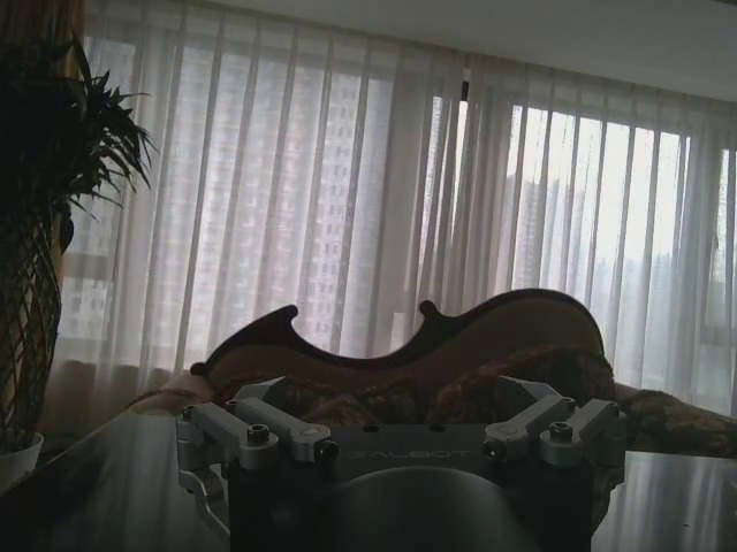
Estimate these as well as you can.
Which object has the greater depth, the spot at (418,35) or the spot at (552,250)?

spot at (552,250)

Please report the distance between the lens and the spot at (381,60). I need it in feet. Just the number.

8.0

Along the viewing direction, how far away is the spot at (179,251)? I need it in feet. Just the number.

7.5

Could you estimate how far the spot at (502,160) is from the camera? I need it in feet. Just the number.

8.4

